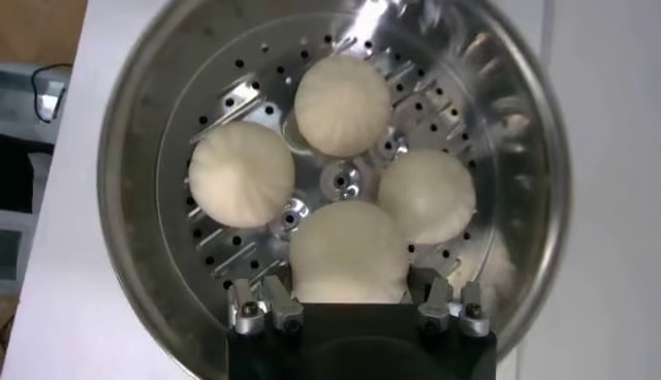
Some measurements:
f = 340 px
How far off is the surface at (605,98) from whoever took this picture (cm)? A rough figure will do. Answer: Close to 43 centimeters.
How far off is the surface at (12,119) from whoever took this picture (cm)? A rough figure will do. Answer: Close to 89 centimeters.
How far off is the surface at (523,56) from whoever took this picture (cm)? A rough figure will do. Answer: Close to 23 centimeters.
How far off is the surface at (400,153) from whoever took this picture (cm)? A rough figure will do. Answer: Close to 29 centimeters.
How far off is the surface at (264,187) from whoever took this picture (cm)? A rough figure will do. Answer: Close to 23 centimeters.
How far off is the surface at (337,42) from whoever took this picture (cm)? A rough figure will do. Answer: Close to 29 centimeters.
